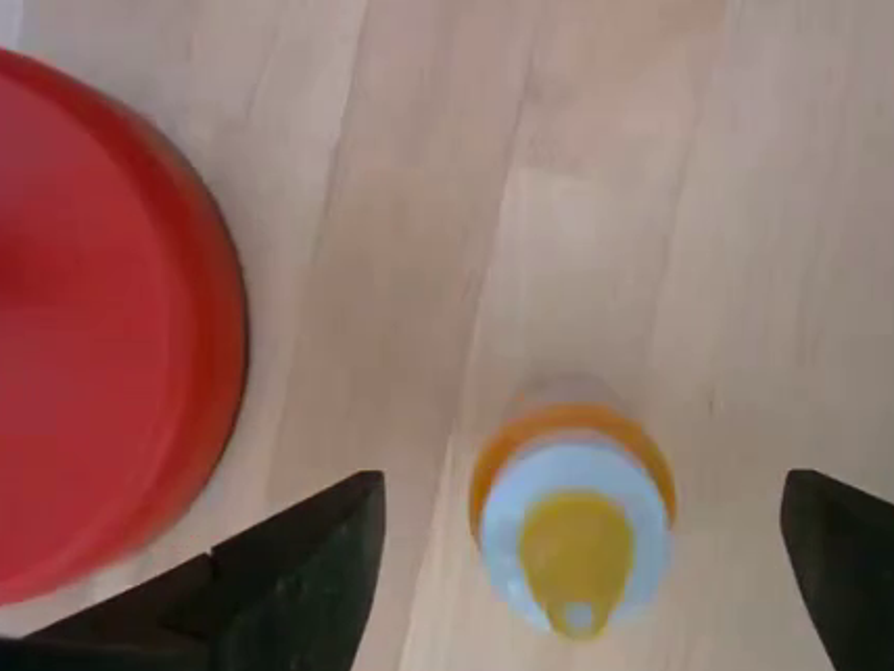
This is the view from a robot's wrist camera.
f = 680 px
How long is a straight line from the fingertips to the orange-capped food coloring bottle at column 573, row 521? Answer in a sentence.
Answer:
The distance from the fingertips to the orange-capped food coloring bottle at column 573, row 521 is 3.3 cm.
